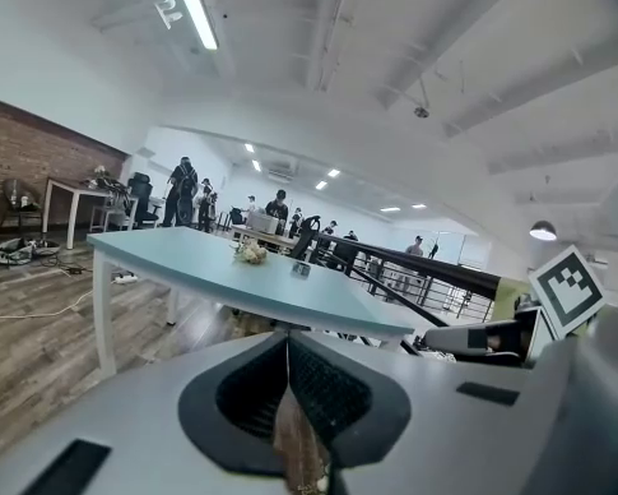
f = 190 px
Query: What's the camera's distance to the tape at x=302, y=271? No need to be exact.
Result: ~93cm
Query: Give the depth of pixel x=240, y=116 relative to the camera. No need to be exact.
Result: ~267cm
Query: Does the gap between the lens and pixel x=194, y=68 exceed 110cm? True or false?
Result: True
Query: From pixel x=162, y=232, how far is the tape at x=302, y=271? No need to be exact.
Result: ~74cm
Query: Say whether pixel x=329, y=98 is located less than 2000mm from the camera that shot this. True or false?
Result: False
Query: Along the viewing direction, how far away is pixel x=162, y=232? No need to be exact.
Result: ~80cm
